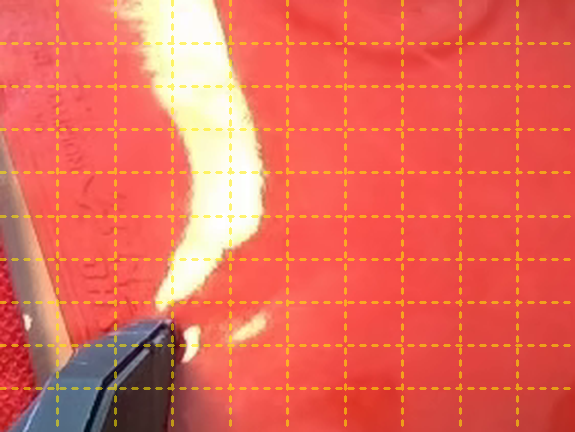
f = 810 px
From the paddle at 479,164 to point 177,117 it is 5 cm.
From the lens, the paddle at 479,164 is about 14 cm away.
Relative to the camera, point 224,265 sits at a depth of 13 cm.
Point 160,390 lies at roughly 11 cm from the camera.
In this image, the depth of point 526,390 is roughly 13 cm.
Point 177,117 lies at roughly 14 cm from the camera.
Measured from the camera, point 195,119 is 14 cm away.
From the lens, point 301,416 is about 12 cm away.
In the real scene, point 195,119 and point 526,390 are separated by 7 cm, point to point.
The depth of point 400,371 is 13 cm.
